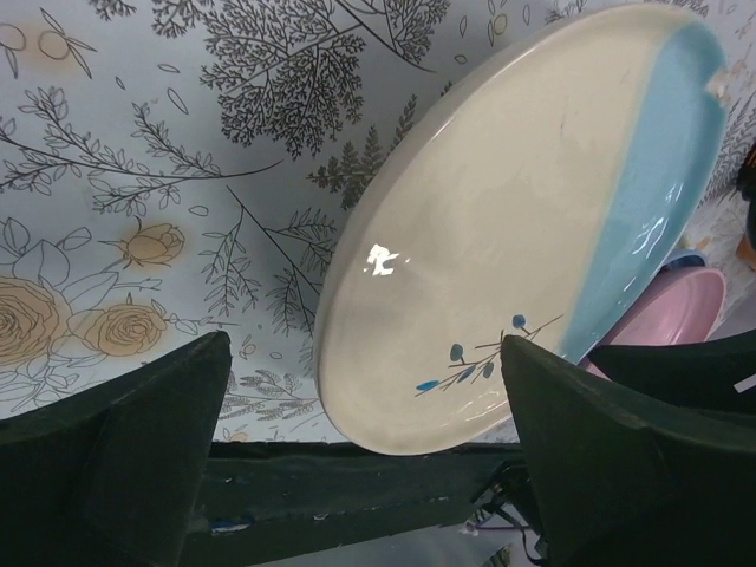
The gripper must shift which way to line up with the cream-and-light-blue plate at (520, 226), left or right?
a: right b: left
a: right
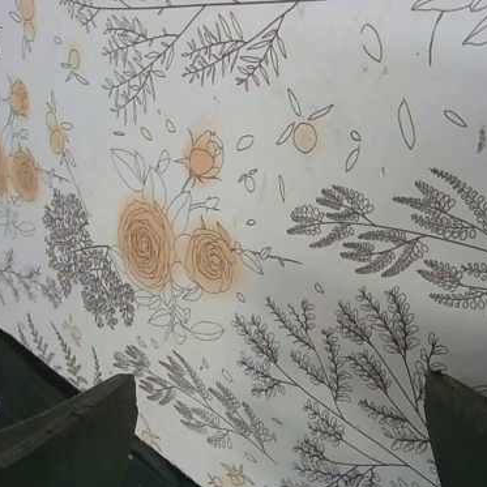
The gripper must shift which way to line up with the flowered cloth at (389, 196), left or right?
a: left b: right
b: right
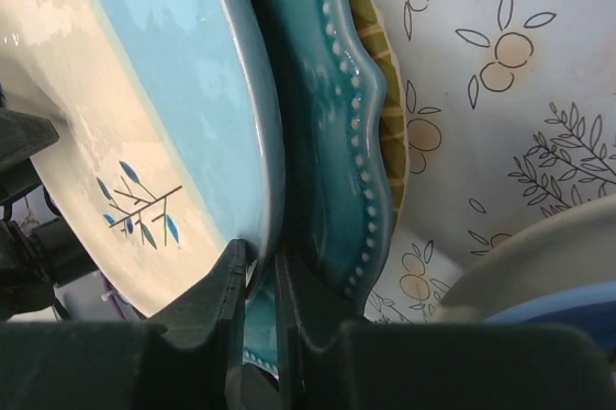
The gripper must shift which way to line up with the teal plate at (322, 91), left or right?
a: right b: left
a: right
